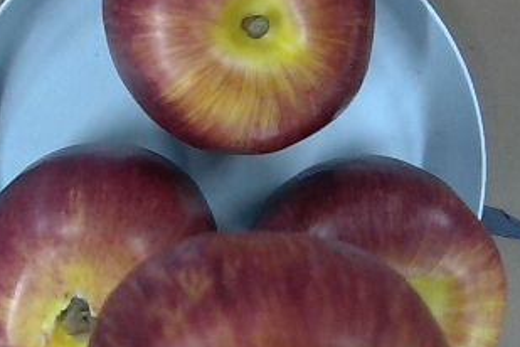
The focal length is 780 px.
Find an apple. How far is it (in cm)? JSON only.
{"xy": [239, 0], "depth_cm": 20.5}
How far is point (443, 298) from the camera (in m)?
0.22
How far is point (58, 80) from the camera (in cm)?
27.2
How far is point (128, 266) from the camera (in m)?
0.21
